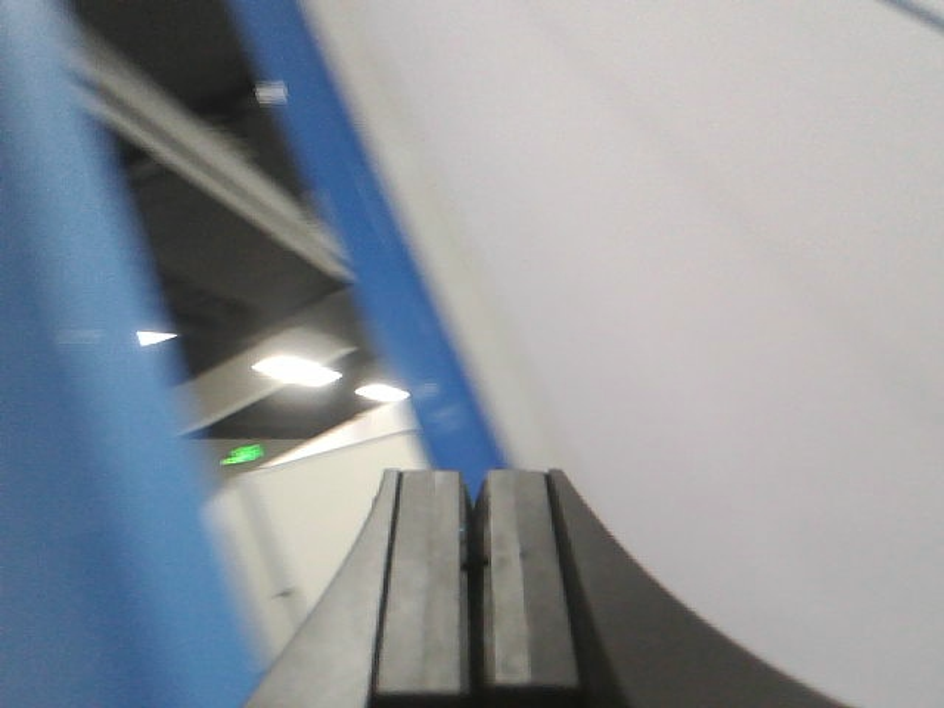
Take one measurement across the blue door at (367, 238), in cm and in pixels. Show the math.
Actual size ≈ 4.8 cm
Edge pixels: (346, 248), (398, 225)
Size in pixels = √((398 - 346)² + (248 - 225)²) = 57 px
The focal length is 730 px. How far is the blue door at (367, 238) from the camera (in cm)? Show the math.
Depth = focal length · actual size / size in pixels = 730 · 4.8 / 57 = 61.5 cm
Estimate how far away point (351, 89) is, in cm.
64.5
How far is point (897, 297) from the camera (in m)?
0.470
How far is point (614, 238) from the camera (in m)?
0.556
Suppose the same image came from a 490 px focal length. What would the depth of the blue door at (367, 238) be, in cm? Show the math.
Depth = focal length · actual size / size in pixels = 490 · 4.8 / 57 = 41.3 cm
